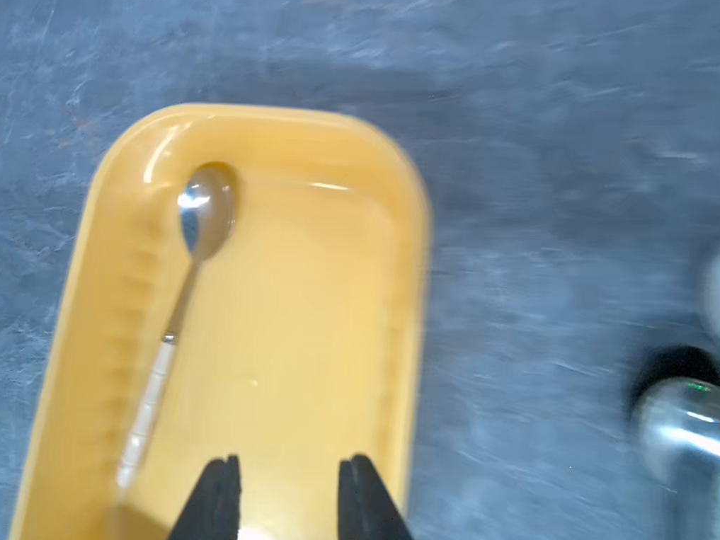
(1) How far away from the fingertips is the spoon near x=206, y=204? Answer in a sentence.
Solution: The gap from the gripper tips to the spoon near x=206, y=204 is around 18.8 centimeters.
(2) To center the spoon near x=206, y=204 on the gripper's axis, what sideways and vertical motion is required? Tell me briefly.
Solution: Go 5.0 centimeters to the left and 3.0 centimeters down.
